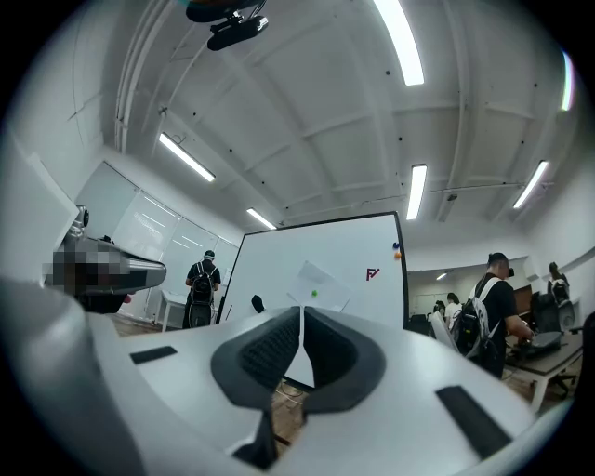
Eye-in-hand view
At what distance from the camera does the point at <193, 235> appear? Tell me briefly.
Roughly 2.99 m.
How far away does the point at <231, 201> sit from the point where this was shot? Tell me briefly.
I'd say 4.04 m.
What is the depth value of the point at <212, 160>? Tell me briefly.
Looks like 2.77 m.
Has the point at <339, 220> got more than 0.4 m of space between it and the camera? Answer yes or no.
yes
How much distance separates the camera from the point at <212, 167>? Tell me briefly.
The depth is 2.97 m.
